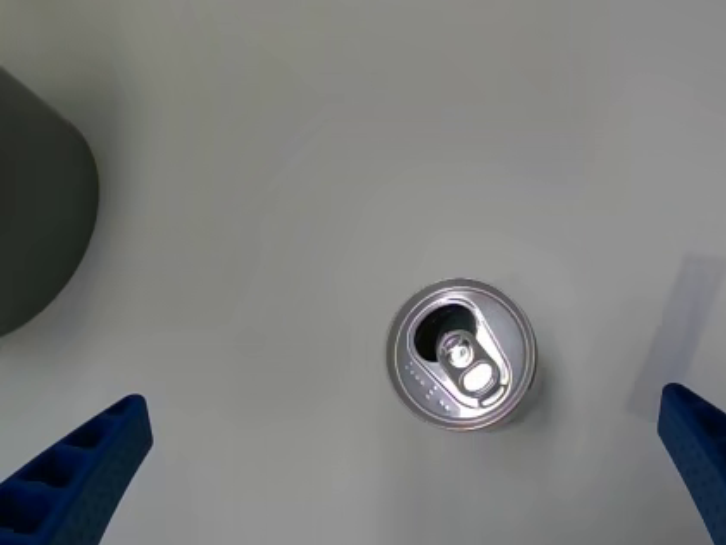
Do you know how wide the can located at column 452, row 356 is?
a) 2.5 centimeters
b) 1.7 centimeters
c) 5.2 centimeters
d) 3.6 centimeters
c)
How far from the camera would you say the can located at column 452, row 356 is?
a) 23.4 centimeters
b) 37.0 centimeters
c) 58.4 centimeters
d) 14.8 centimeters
a)
